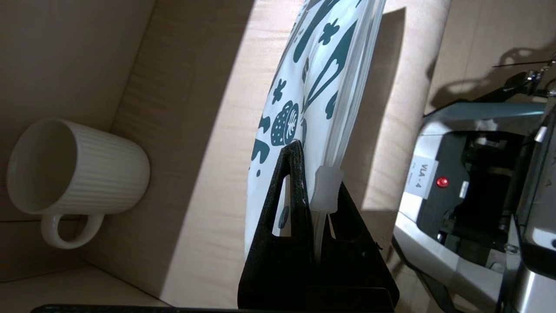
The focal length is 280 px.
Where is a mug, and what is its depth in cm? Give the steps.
Pixel: (80, 168)
Endpoints: (32, 124), (109, 213)
Size in the image = sqrt((109 - 32)^2 + (213 - 124)^2) = 118 px
Actual size: about 11.0 cm
Distance from the camera = focal length * actual size / size in the image = 280 * 11.0 / 118 = 26.1 cm
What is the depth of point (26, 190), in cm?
25.9
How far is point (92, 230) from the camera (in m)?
0.30
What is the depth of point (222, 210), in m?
0.30
